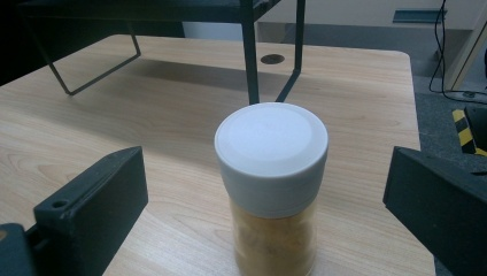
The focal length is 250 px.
Prompt: How wide does the white lid @ (271, 137) measure? Use cm. Use a full sentence.
Response: The white lid @ (271, 137) measures 6.7 centimeters across.

Prompt: What's the range from the camera to the white lid @ (271, 137)? Use cm. Use a full sentence.
Response: In camera coordinates, the white lid @ (271, 137) has a depth of 16.9 centimeters.

